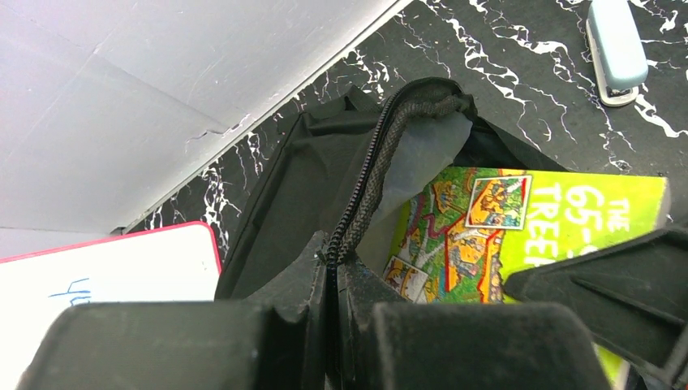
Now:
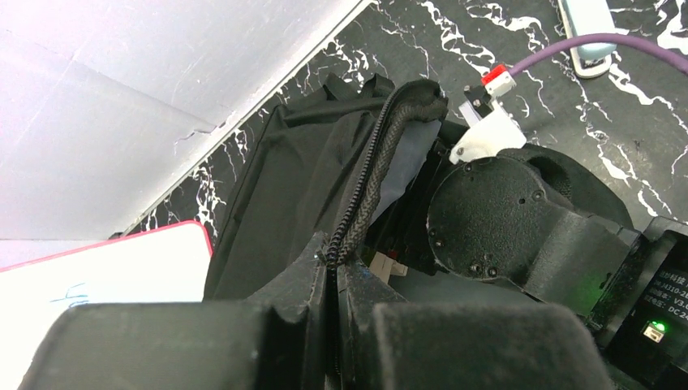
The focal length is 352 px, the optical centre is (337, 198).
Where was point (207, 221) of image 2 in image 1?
[213, 222]
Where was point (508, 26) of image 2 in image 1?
[533, 49]
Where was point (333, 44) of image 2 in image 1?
[353, 53]
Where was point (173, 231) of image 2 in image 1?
[179, 231]
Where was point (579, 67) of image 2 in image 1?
[605, 94]
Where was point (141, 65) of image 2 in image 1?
[161, 62]
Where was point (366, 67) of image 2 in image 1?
[386, 79]
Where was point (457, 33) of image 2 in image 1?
[481, 52]
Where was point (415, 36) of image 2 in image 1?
[439, 52]
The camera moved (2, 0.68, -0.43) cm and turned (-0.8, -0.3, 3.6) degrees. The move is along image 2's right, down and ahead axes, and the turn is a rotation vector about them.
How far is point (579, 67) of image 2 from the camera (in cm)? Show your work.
Same point in image 1: (605, 94)
Lens distortion: small
With the camera's turn undone = (605, 94) rotated by (0.8, 0.3, -3.6) degrees = (602, 71)
Parallax in x = 602 - 579 = 23 px
Pixels from centre = 602 - 337 = 265 px
Depth = (focal length * move right - pixels from centre * move ahead) / parallax = (352 * 2 - 265 * (-0.43)) / 23 = (704 - (-113.95)) / 23 = 817.95 / 23 = 35.6 cm
